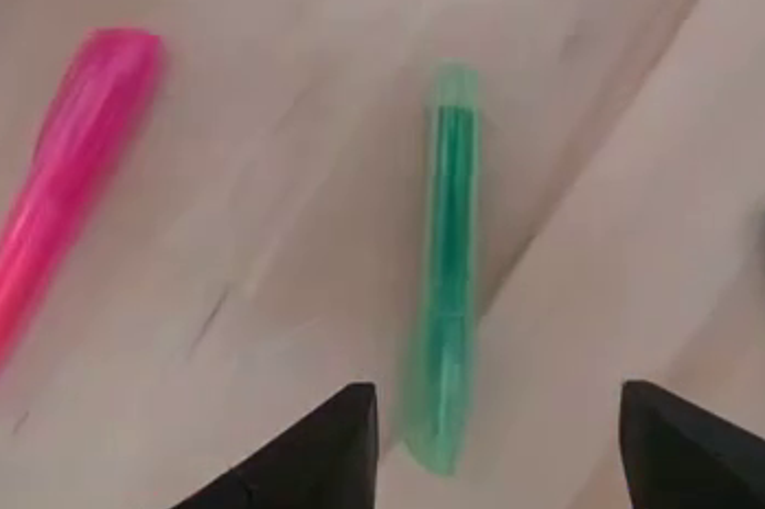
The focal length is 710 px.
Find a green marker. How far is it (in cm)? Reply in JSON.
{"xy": [450, 262], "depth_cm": 15.9}
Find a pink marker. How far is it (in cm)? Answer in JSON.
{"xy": [44, 213], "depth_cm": 14.4}
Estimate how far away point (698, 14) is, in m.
0.16
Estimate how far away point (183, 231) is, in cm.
15.3
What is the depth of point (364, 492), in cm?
9.4
